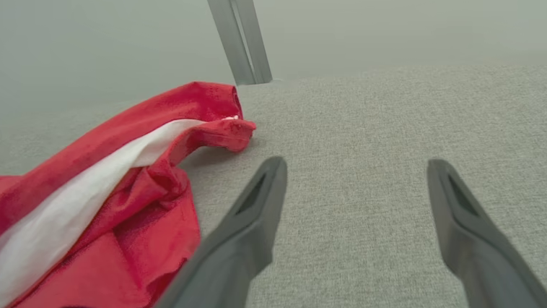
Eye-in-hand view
### How far away from the viewer does the surface at (467, 144) sit, in centimetres? Return JSON.
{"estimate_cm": 24.3}

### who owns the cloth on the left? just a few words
can't tell from the photo

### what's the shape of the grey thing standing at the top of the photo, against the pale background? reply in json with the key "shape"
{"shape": "long, narrow strip"}

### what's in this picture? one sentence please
a crumpled red and white cloth lies on a grey fabric-like surface, with two dark gripper fingers in the foreground and a pale background behind.

